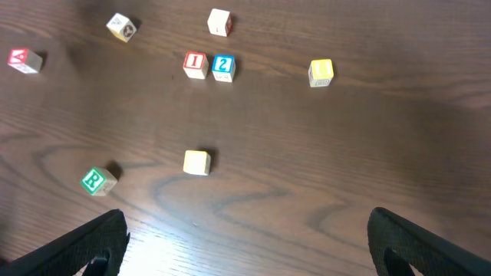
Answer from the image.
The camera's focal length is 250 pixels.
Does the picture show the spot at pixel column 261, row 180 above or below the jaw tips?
above
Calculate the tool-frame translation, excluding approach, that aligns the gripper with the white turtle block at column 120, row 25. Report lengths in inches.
left 8.4; up 2.7
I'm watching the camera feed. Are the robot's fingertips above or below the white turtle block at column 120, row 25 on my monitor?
below
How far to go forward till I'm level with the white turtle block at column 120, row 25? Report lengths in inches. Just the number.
15.3
